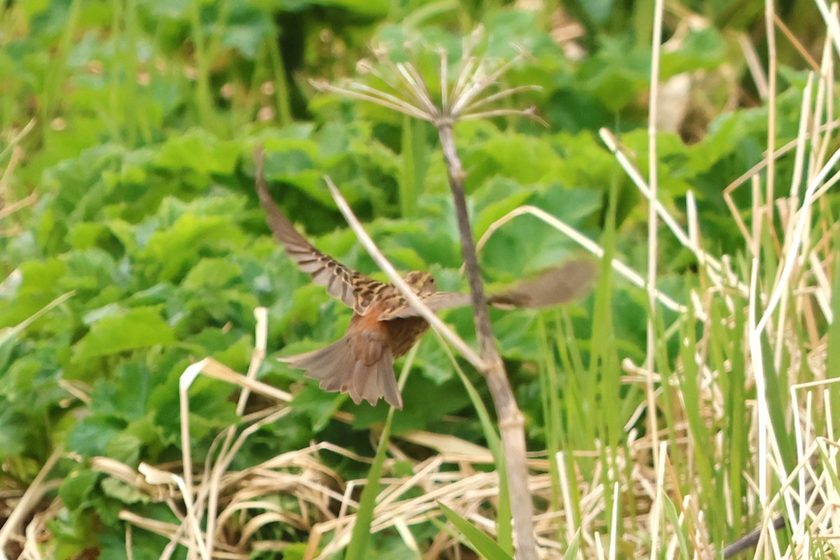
From the bird in flight at <390, 312> to the green leaf at <123, 334> it is 19.0 cm.
From the look of it, the bird in flight at <390, 312> is 67.6 cm from the camera.
The camera's distance to the green leaf at <123, 334> comes out to 80.1 cm.
